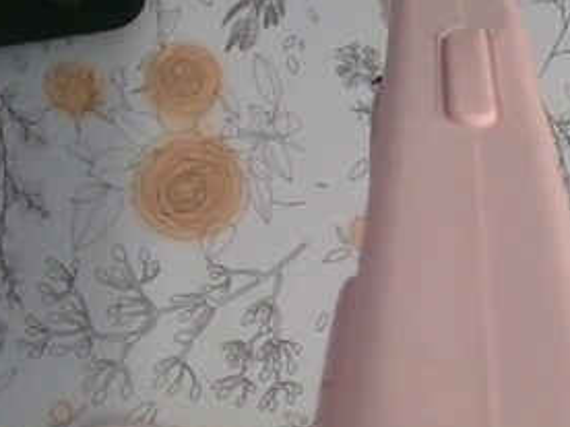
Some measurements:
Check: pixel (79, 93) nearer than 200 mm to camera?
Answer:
no
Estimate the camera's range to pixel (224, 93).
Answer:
340 mm
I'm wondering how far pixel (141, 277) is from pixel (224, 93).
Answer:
73 mm
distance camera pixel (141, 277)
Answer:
326 mm
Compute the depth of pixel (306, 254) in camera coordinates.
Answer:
324 mm
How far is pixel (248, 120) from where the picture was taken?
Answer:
337 mm
